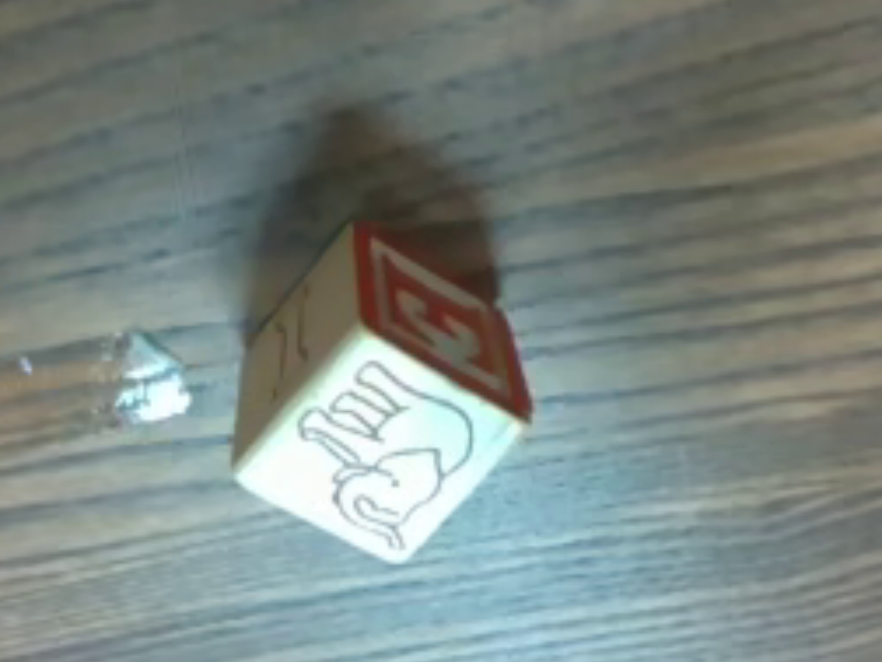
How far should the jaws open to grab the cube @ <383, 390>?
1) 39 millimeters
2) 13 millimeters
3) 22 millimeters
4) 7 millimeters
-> 1
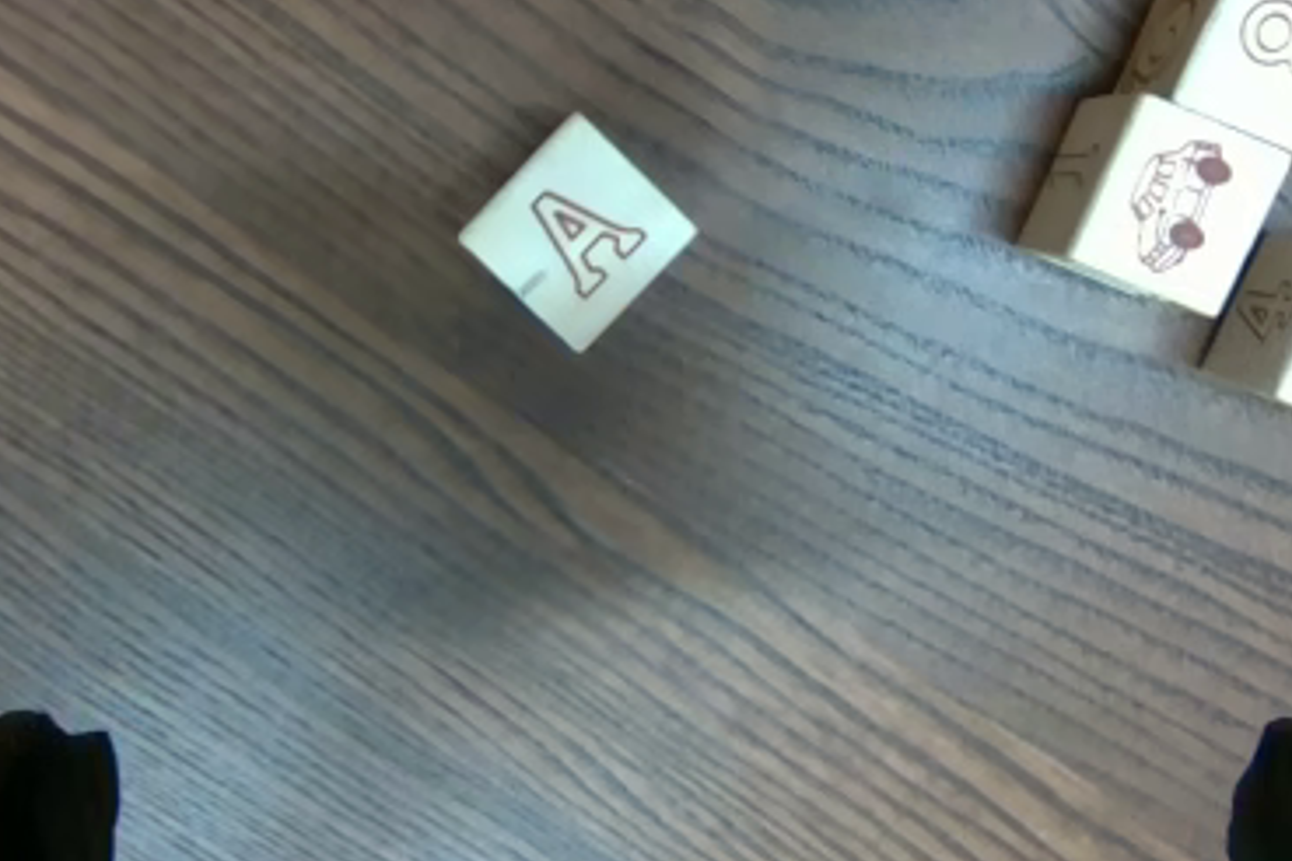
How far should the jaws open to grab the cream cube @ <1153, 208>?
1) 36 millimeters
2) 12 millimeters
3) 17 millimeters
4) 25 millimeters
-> 1
